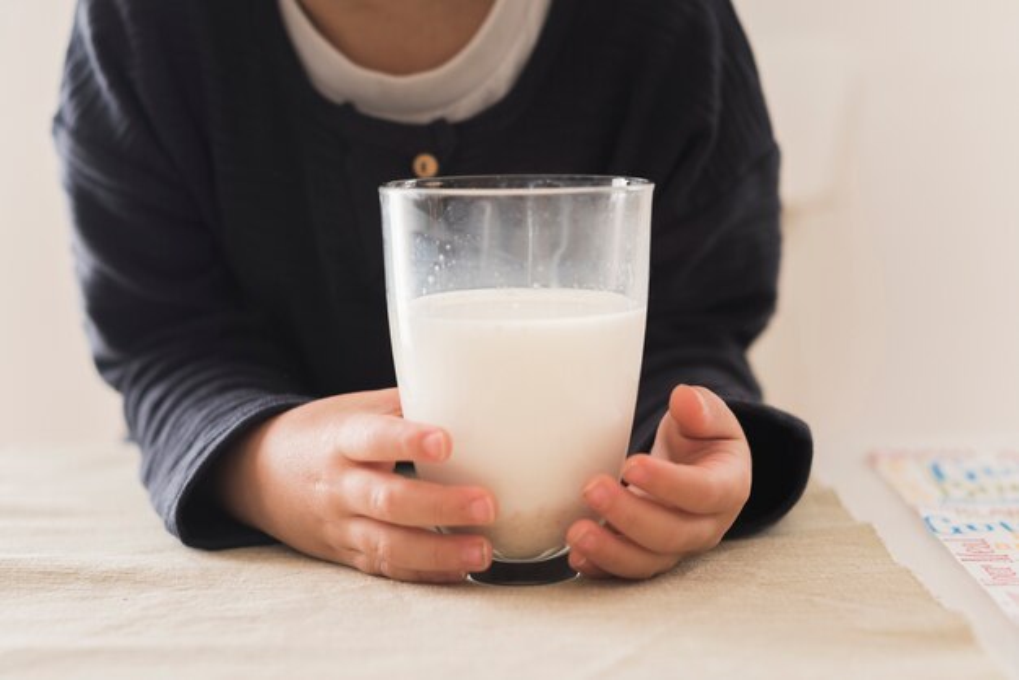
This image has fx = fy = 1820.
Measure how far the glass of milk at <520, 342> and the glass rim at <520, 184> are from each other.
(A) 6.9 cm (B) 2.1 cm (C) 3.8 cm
(A)
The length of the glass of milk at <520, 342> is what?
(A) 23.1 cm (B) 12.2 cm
(B)
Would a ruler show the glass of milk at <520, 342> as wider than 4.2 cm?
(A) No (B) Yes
(B)
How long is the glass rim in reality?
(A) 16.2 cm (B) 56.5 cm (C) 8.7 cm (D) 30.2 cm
(C)
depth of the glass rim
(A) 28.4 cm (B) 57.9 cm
(B)
